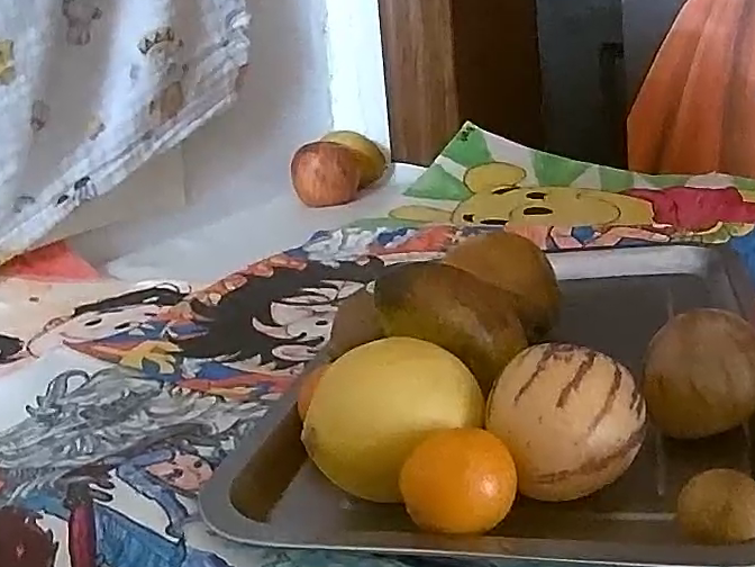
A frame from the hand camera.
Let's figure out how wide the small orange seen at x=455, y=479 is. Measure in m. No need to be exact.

0.03 m

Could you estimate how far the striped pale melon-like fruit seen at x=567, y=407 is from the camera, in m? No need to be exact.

0.25 m

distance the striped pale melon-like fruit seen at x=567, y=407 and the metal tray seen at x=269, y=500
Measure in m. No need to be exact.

0.11 m

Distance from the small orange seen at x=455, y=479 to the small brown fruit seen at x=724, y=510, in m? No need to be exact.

0.08 m

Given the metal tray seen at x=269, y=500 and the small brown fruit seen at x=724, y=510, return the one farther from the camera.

the metal tray

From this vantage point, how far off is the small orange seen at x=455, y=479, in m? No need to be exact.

0.24 m

